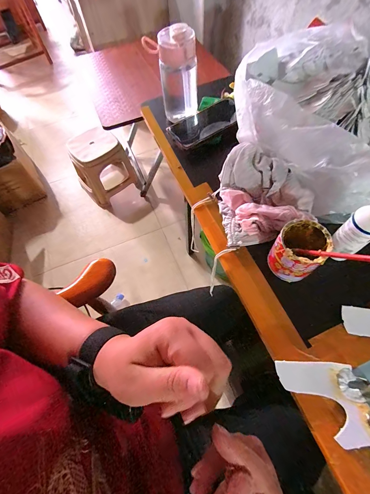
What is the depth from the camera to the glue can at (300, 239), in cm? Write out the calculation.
Edge pixels: (318, 222), (281, 279)
Real size across the line of sight ≈ 9.4 cm
Apparent size = √((318 - 281)² + (279 - 222)²) = 68 px
Focal length ≈ 240 px
Depth = focal length · real size / apparent size = 240 · 9.4 / 68 = 33.2 cm
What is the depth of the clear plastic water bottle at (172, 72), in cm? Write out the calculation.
Edge pixels: (165, 27), (193, 115)
Real size across the line of sight ≈ 18.0 cm
Apparent size = √((193 - 165)² + (115 - 27)²) = 92 px
Depth = focal length · real size / apparent size = 240 · 18.0 / 92 = 47.0 cm
